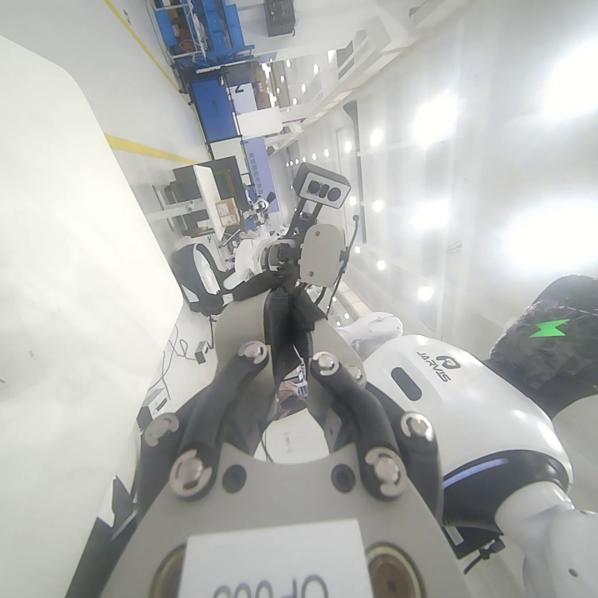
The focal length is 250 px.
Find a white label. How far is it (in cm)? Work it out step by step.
Pixel: (281, 553)
Edge pixels: (183, 559), (366, 559)
Size in the image = 366 - 183 = 183 px
Physical size ≈ 3.4 cm
Distance from the camera = focal length · physical size / size in the image = 250 · 3.4 / 183 = 4.6 cm
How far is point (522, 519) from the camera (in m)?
0.312
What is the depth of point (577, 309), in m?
0.439
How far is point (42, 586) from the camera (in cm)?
25.8
